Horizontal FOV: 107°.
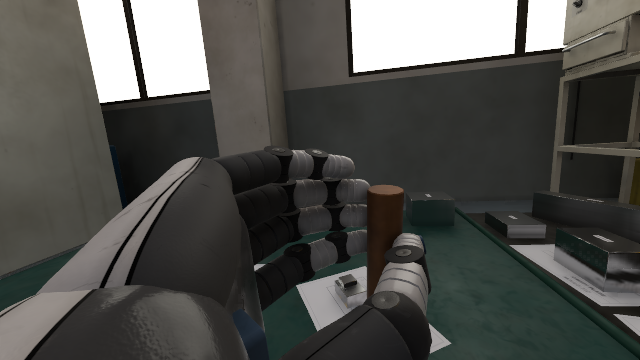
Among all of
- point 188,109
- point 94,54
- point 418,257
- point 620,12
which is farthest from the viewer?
point 94,54

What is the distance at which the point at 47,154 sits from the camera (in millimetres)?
1273

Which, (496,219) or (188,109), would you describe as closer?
(496,219)

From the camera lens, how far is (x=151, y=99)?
229.5 cm

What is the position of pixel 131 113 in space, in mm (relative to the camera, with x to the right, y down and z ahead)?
(-1813, -640, 2308)

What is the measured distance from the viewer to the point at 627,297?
1.761ft

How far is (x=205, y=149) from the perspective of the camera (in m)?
2.244

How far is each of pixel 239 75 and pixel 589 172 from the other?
2.624 meters

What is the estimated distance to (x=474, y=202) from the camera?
1.893 m

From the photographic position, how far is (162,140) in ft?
7.556

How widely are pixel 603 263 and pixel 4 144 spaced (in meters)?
2.233

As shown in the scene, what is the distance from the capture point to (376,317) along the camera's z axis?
3.81 inches

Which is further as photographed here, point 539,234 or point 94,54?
point 94,54

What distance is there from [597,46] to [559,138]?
50.4 centimetres

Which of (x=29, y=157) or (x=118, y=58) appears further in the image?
(x=118, y=58)

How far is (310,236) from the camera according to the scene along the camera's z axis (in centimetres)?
95.3

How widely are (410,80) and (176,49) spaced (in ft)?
6.872

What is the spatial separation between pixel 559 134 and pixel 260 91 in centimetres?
192.2

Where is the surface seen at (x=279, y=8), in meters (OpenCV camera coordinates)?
(-0.324, -1.373, 1.921)

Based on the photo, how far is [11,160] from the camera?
114.1 cm

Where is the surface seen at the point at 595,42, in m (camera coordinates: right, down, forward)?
(1.390, -0.694, 1.210)

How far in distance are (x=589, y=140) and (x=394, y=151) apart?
4.427ft

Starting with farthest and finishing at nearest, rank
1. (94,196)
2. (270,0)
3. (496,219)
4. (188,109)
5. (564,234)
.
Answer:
(188,109), (270,0), (94,196), (496,219), (564,234)
